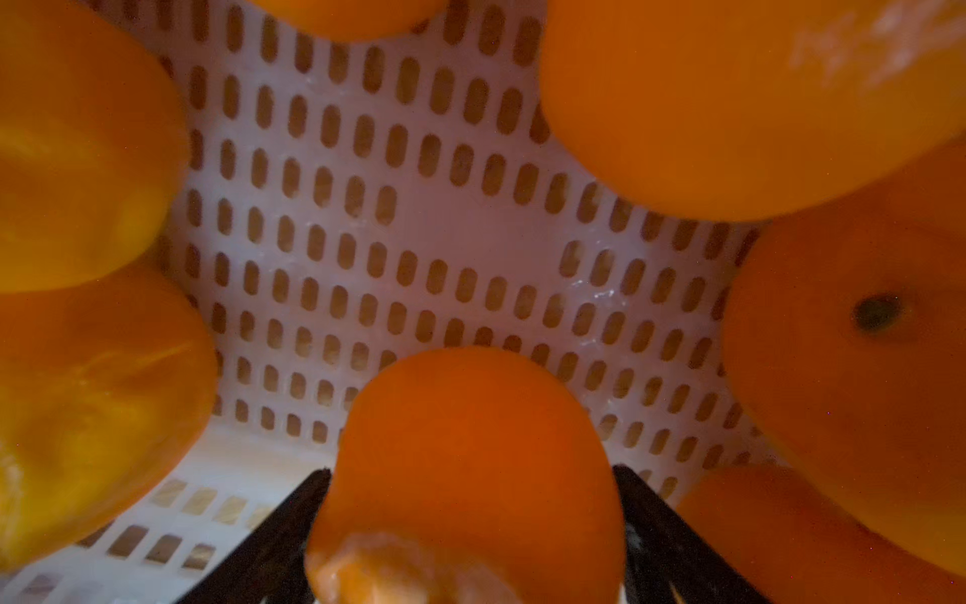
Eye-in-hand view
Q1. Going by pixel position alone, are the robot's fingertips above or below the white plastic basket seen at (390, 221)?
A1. Below

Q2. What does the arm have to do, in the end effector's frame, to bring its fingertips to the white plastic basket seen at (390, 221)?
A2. Left: 2.6 cm / up: 6.1 cm / forward: 3.7 cm

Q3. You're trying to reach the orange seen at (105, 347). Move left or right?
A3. Left

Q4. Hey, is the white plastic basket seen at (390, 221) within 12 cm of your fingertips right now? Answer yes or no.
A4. Yes

